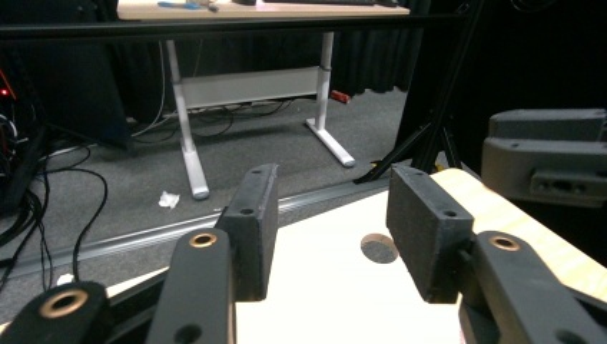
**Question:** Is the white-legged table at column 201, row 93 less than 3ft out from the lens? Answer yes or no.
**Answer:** No

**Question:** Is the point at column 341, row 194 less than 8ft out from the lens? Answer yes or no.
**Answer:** Yes

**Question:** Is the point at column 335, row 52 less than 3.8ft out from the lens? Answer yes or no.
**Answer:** No

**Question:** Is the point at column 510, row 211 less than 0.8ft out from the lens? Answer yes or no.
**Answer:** No

